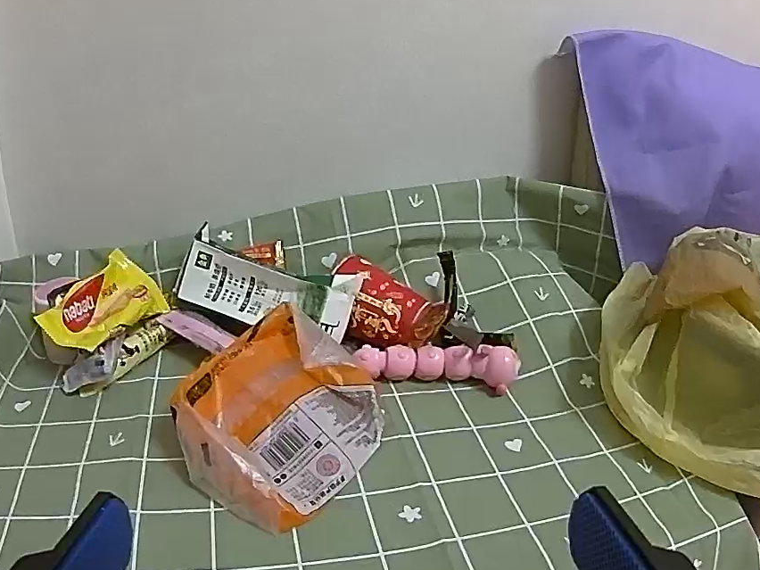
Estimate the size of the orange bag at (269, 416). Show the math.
Actual span ≈ 12.7 cm
Endpoints: (214, 355), (338, 493)
Span in the image = √((338 - 214)² + (493 - 355)²) = 186 px
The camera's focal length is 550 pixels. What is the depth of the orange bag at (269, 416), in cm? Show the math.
Distance = focal length · actual span / span in the image = 550 · 12.7 / 186 = 37.6 cm
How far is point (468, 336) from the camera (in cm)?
44.2
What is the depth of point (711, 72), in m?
0.472
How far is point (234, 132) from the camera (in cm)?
49.5
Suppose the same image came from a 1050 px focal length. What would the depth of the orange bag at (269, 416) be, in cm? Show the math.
Distance = focal length · actual span / span in the image = 1050 · 12.7 / 186 = 71.7 cm
